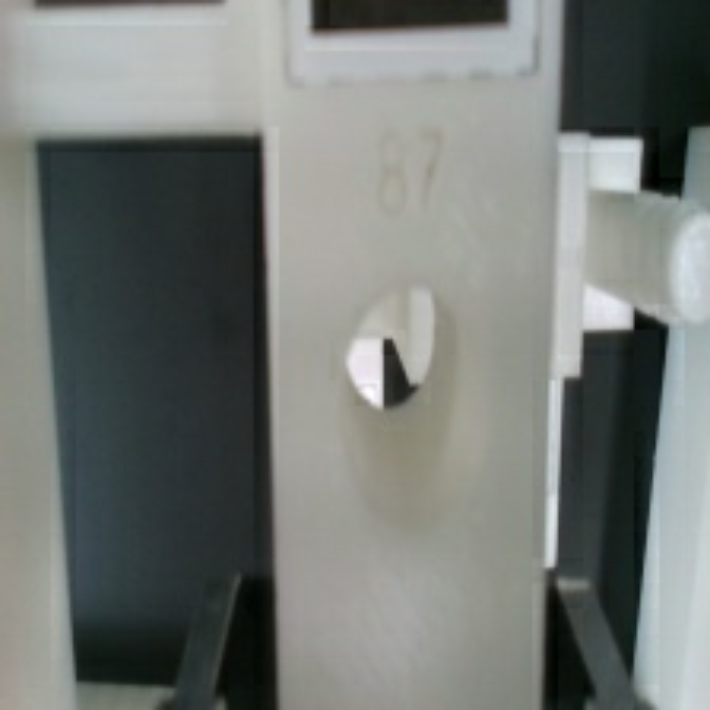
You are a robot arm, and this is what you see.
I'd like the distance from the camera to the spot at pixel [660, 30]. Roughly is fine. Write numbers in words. two hundred five millimetres
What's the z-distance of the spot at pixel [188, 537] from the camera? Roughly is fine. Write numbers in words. two hundred seventeen millimetres
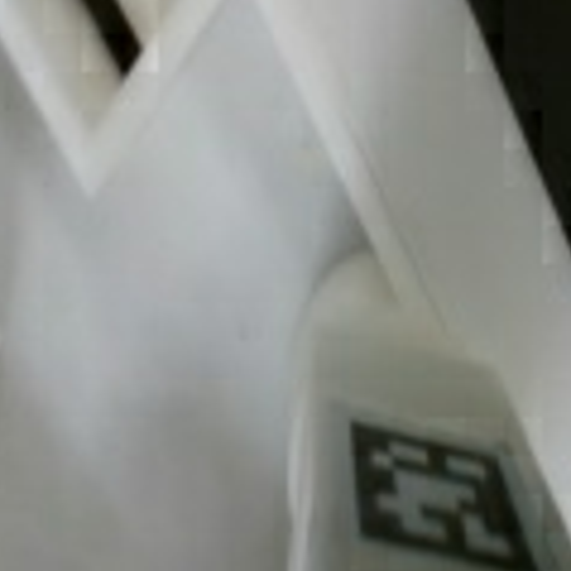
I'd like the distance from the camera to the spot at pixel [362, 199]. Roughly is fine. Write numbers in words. one hundred twenty-one millimetres
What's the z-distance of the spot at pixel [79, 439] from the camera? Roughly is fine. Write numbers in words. one hundred fifty-six millimetres
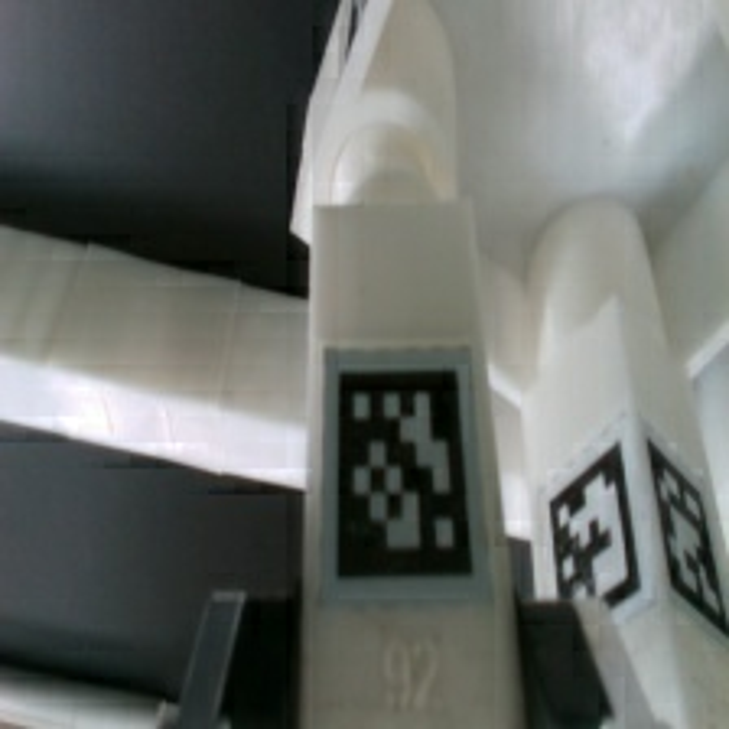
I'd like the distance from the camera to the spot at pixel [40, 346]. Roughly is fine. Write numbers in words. one hundred forty-seven millimetres
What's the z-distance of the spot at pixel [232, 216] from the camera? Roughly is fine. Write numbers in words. one hundred fifty-seven millimetres
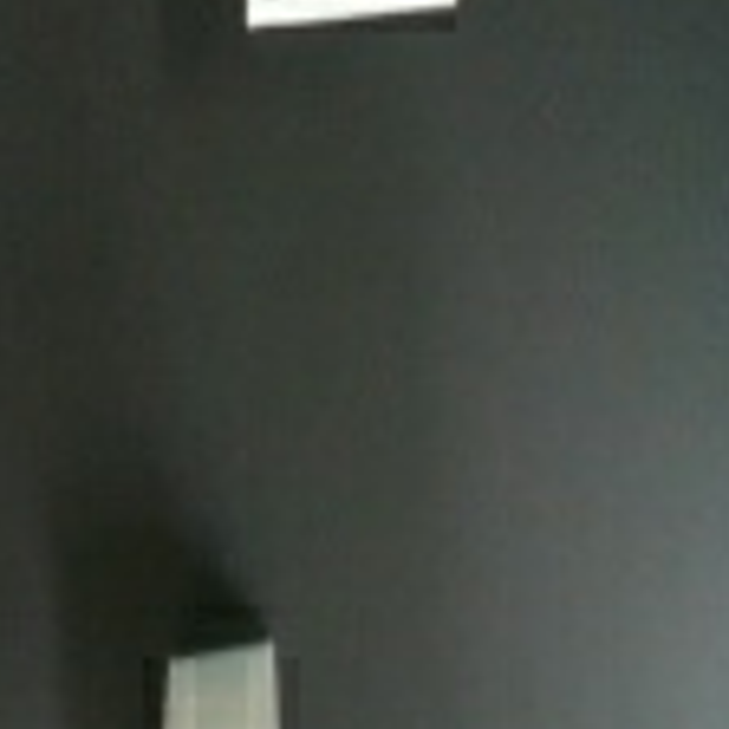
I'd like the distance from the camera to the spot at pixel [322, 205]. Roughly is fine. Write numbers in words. one hundred eighty-six millimetres
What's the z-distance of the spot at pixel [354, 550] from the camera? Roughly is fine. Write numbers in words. one hundred ninety-nine millimetres
